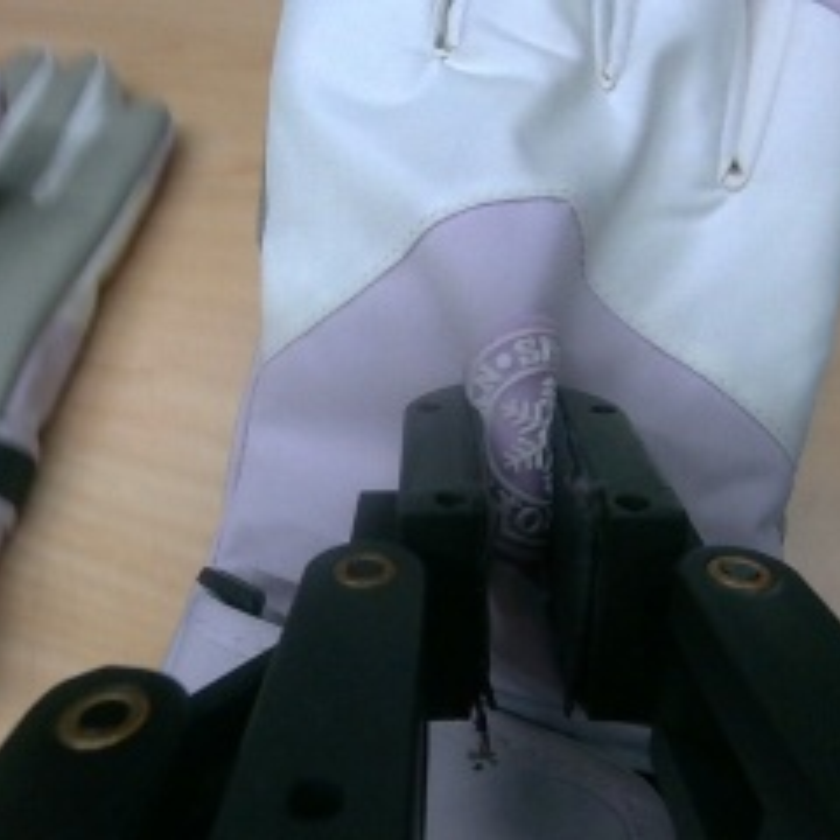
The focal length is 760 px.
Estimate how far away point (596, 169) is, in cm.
12.1
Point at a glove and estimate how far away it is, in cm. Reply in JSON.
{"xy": [565, 169], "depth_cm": 11.5}
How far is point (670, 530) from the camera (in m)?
0.075
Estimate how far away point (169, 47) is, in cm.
32.6
